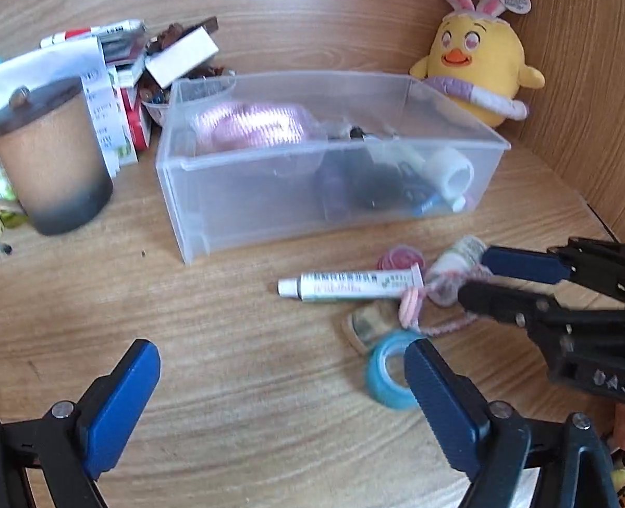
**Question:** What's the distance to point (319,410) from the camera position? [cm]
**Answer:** 14.6

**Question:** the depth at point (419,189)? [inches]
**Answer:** 8.9

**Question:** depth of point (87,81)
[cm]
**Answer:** 19.8

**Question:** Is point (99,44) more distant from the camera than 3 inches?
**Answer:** yes

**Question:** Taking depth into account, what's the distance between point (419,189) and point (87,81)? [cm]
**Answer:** 29.5

